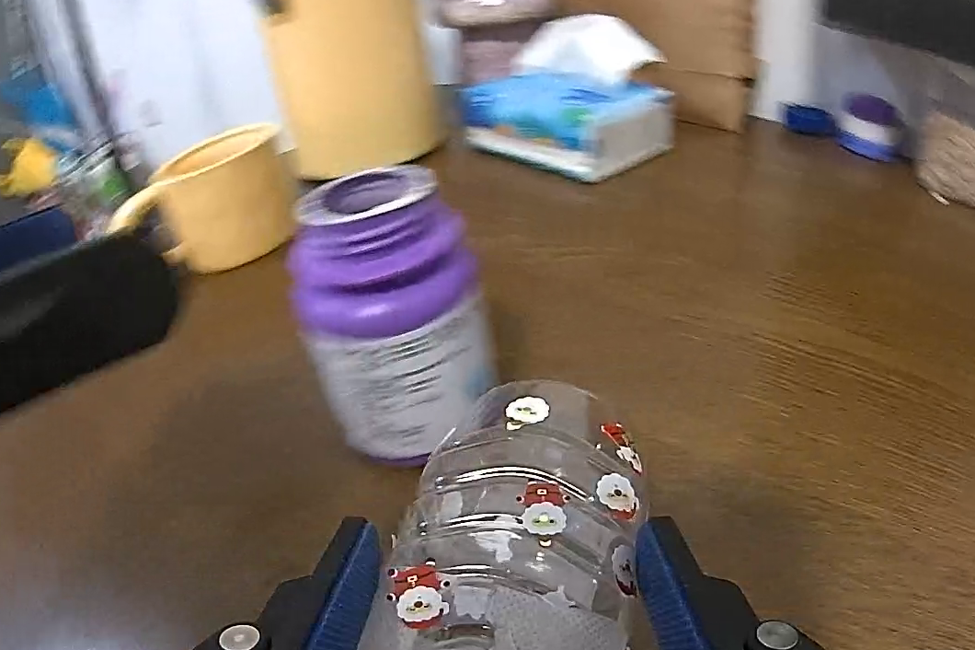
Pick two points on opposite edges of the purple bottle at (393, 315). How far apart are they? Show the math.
Real size ≈ 6.0 cm
Edge pixels: (305, 344), (478, 289)
Apparent size = √((478 - 305)² + (344 - 289)²) = 182 px
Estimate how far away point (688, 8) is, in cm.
41.0
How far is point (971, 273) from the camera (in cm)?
27.1
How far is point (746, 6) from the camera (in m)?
0.393
